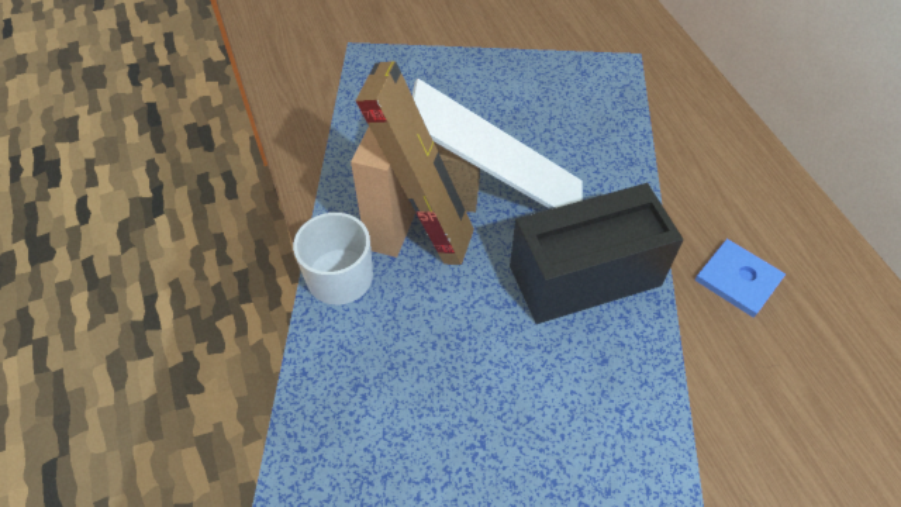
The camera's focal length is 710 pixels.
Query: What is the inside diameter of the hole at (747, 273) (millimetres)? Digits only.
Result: 17
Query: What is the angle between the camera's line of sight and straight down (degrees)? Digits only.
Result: 34
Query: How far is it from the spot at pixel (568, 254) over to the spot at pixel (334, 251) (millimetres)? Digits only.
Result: 226
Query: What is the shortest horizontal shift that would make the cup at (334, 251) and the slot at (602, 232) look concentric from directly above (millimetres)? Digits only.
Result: 234
